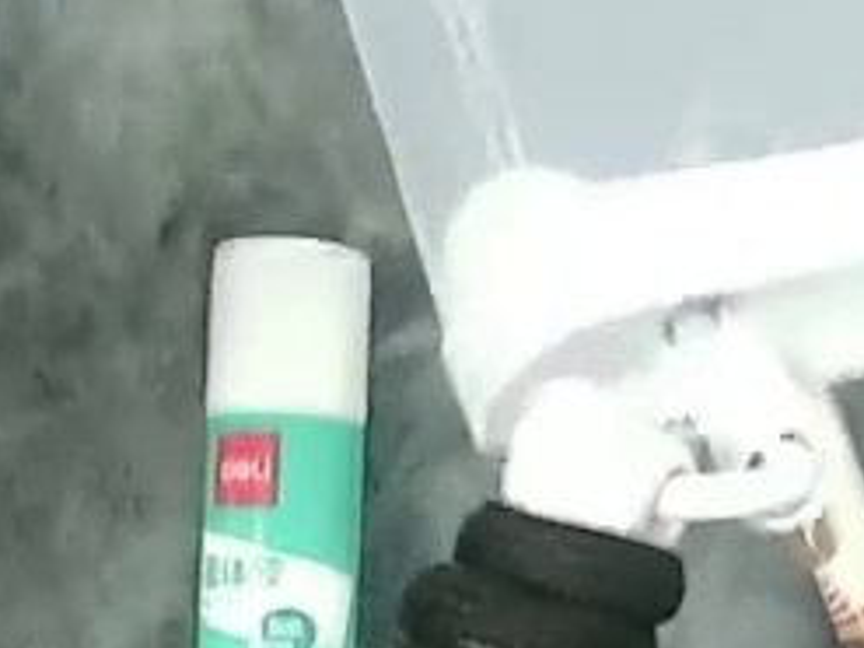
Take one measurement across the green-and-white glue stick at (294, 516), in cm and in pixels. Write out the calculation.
Real span: about 1.9 cm
Edge pixels: (207, 513), (357, 519)
Apparent span = sqrt((357 - 207)^2 + (519 - 513)^2) = 150 px
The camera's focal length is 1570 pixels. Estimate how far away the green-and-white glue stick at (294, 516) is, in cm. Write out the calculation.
Distance = focal length * real span / apparent span = 1570 * 1.9 / 150 = 19.9 cm
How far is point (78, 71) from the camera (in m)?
0.219
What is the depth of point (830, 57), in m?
0.214
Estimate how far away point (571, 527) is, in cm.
12.0
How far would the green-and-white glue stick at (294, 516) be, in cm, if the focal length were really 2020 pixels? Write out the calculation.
Distance = focal length * real span / apparent span = 2020 * 1.9 / 150 = 25.6 cm
